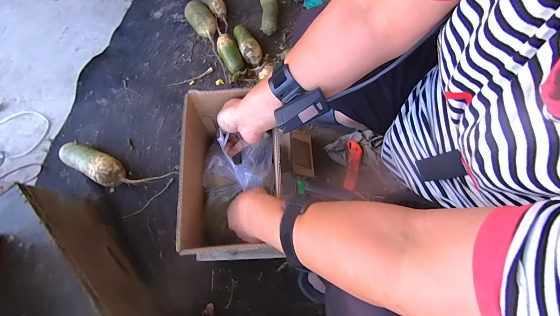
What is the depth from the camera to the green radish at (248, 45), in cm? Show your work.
Edge pixels: (236, 25), (258, 65)
Actual span across the line of sight ≈ 15.6 cm
Apparent span = √((258 - 236)² + (65 - 25)²) = 46 px
Focal length ≈ 260 px
Depth = focal length · actual span / apparent span = 260 · 15.6 / 46 = 88.2 cm
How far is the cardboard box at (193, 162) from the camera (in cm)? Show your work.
Edge pixels: (226, 89), (229, 260)
Actual span across the line of sight ≈ 30.8 cm
Apparent span = √((229 - 226)² + (260 - 89)²) = 171 px
Depth = focal length · actual span / apparent span = 260 · 30.8 / 171 = 46.8 cm
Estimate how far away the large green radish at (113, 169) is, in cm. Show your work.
Edge pixels: (61, 146), (166, 177)
Actual span across the line of sight ≈ 31.9 cm
Apparent span = √((166 - 61)² + (177 - 146)²) = 109 px
Depth = focal length · actual span / apparent span = 260 · 31.9 / 109 = 76.1 cm
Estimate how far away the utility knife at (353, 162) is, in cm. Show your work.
Edge pixels: (355, 141), (351, 190)
Actual span across the line of sight ≈ 14.3 cm
Apparent span = √((355 - 351)² + (190 - 141)²) = 49 px
Depth = focal length · actual span / apparent span = 260 · 14.3 / 49 = 75.9 cm
